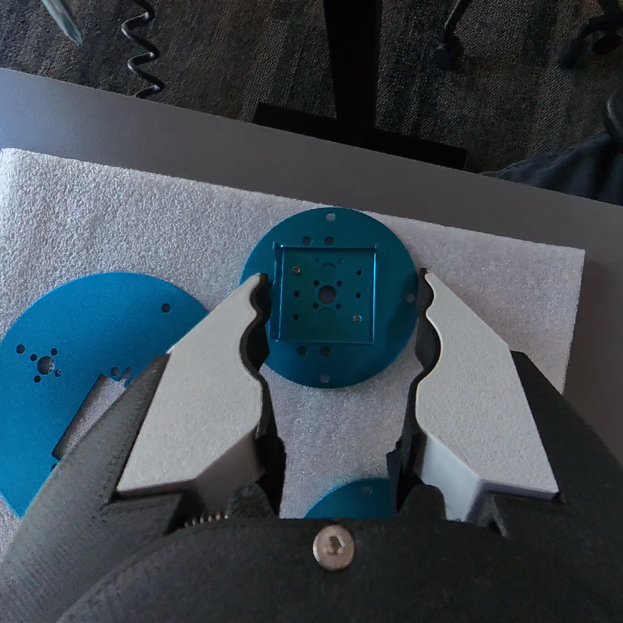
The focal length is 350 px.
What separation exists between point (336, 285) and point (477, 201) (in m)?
0.07

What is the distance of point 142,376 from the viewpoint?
0.09 meters

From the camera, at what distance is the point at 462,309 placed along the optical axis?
0.339 ft

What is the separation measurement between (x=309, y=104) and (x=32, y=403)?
95.9 centimetres

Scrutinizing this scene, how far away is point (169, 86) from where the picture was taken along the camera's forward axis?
38.66 inches

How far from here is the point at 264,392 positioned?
82 millimetres

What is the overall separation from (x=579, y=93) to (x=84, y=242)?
1142 millimetres

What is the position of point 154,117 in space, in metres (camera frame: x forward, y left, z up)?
(0.180, 0.076, 0.097)

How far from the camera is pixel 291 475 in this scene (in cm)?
15.1

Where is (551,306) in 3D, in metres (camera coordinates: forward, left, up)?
(0.139, -0.104, 0.002)

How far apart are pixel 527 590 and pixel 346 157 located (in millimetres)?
162

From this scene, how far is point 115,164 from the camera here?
181mm

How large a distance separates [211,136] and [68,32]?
0.195 ft

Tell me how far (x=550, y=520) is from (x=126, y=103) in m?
0.23

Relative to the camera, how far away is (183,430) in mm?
75

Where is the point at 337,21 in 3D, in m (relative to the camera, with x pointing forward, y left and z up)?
(0.524, -0.044, 0.447)

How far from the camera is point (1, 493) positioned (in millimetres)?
169

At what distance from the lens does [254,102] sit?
3.087ft
